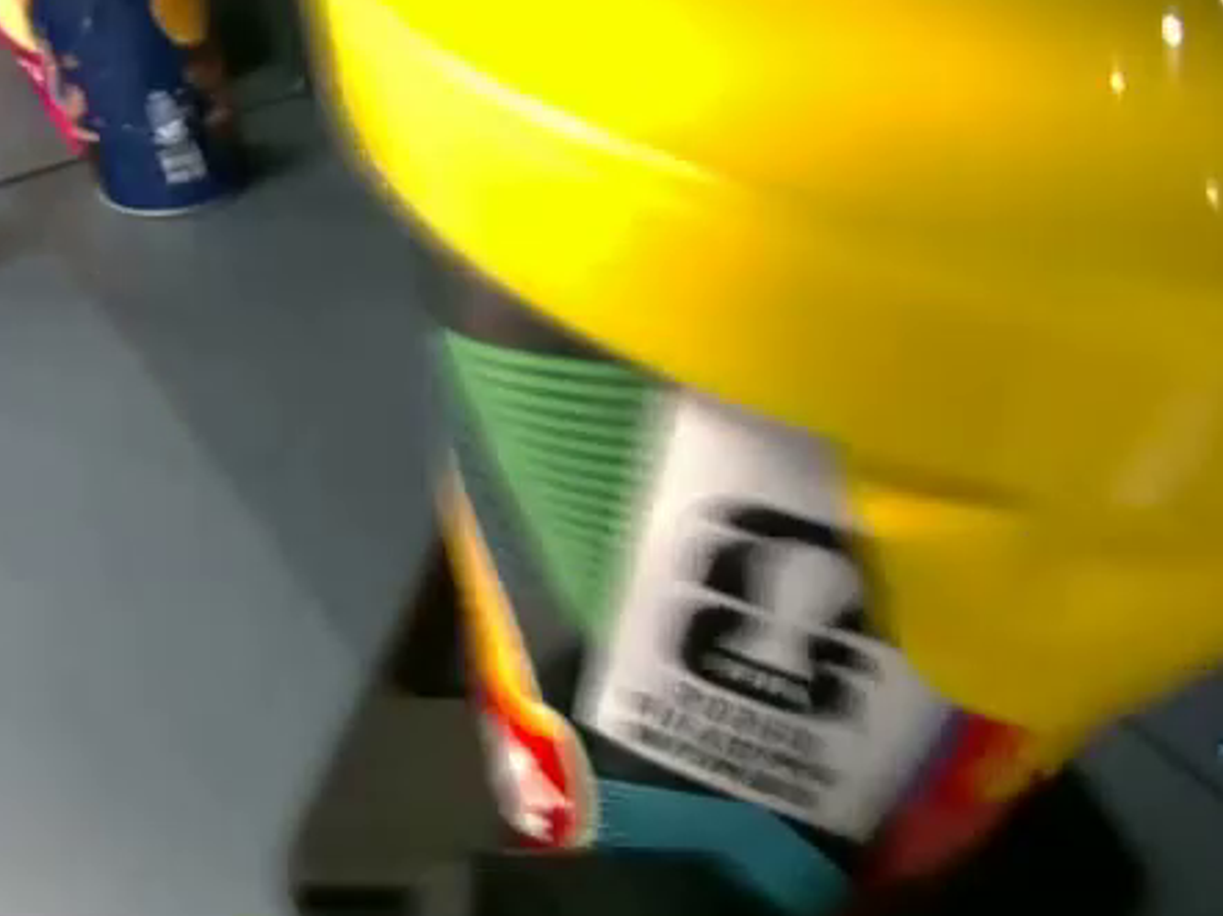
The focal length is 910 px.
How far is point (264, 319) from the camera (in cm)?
35.6
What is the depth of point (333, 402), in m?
0.327
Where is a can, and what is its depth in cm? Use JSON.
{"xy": [123, 15], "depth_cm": 33.5}
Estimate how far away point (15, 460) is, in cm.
30.1
